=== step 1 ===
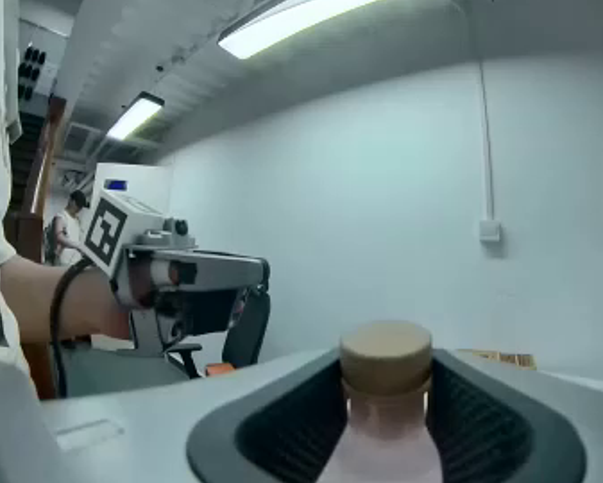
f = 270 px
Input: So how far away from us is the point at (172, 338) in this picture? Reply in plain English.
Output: In this image, the depth of the point at (172, 338) is roughly 301 mm.
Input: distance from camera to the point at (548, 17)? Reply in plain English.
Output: From the look of it, the point at (548, 17) is 694 mm from the camera.
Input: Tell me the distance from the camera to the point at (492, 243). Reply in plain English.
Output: Looking through the camera, the point at (492, 243) is about 930 mm away.
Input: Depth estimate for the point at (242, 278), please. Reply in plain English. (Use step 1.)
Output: The camera is separated from the point at (242, 278) by 266 mm.
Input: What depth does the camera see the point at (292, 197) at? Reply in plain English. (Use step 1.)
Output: The point at (292, 197) sits 1706 mm from the camera.
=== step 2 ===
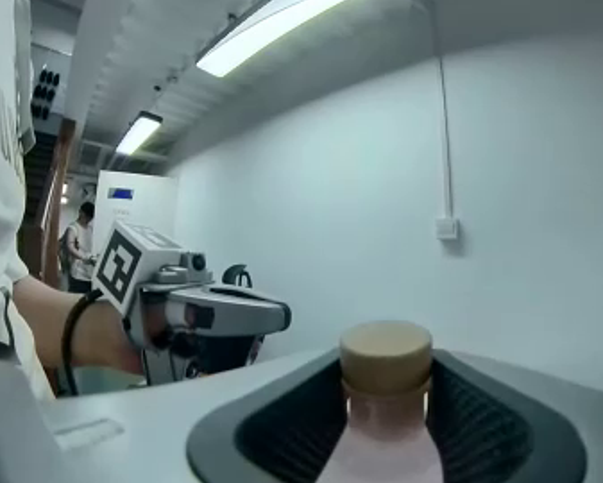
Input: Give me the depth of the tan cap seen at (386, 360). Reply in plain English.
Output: The depth of the tan cap seen at (386, 360) is 81 mm.
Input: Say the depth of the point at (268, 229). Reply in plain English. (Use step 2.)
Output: The z-distance from the camera to the point at (268, 229) is 1849 mm.
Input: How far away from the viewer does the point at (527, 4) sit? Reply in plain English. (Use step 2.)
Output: Along the camera's viewing axis, the point at (527, 4) is 686 mm out.
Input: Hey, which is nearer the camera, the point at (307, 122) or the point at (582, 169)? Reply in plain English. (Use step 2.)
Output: Of the two, the point at (307, 122) and the point at (582, 169), the one nearest the camera is the point at (582, 169).
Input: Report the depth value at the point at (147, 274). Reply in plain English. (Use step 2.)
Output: The range from the camera to the point at (147, 274) is 266 mm.
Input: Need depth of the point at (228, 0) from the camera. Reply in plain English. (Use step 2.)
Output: The point at (228, 0) lies at roughly 1294 mm from the camera.
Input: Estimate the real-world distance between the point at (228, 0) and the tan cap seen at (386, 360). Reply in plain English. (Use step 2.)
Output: Measured in 3D, the distance from the point at (228, 0) to the tan cap seen at (386, 360) is 1931 mm.
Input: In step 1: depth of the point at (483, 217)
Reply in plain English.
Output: Looking through the camera, the point at (483, 217) is about 957 mm away.
